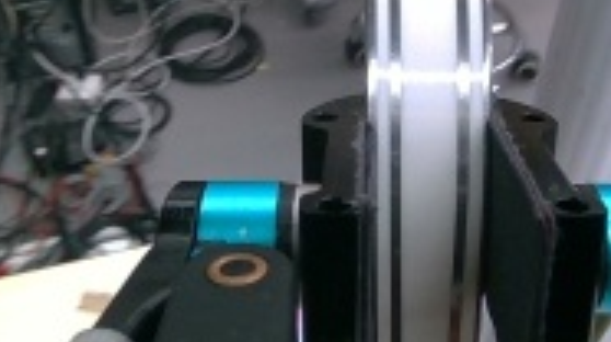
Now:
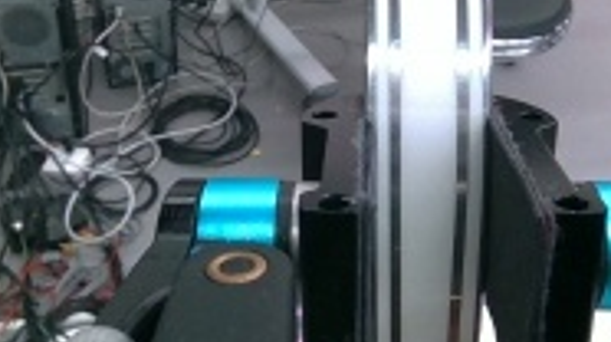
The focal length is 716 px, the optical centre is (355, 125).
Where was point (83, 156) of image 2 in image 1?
[96, 82]
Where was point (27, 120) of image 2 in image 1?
[38, 50]
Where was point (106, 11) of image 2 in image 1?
out of view
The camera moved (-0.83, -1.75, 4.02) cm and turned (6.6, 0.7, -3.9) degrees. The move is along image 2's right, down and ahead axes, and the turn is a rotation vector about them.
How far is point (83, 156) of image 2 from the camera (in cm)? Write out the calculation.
In image 1: (96, 82)
Lens distortion: small
Without the rotation = (96, 82) rotated by (-6.6, -0.7, 3.9) degrees = (87, 147)
Parallax in y = 147 - 156 = -9 px, too small to triangulate
Depth: about 136.5 cm
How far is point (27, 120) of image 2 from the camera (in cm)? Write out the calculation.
In image 1: (38, 50)
Lens distortion: small
Without the rotation = (38, 50) rotated by (-6.6, -0.7, 3.9) degrees = (33, 111)
Parallax in y = 111 - 120 = -9 px, too small to triangulate
Depth: about 135.8 cm
